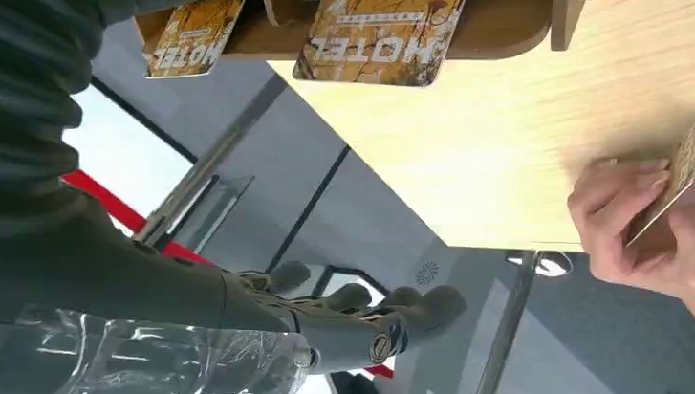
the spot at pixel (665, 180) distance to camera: 0.229m.
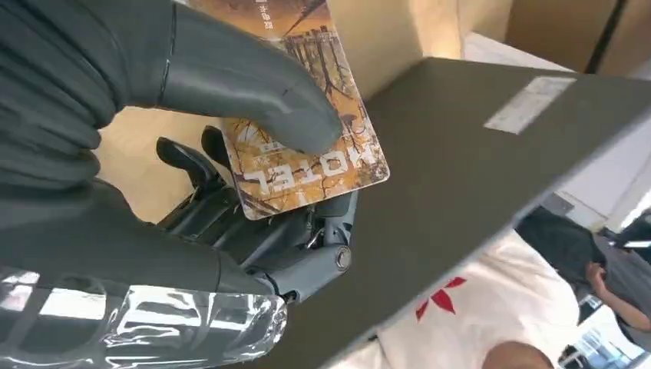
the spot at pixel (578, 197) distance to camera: 0.436m.
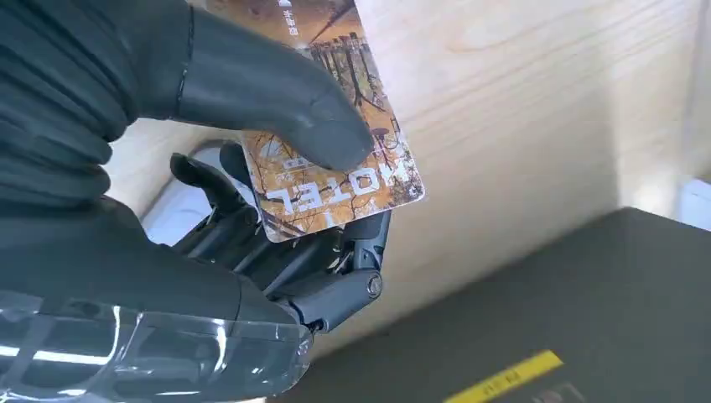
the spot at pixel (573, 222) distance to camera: 0.308m.
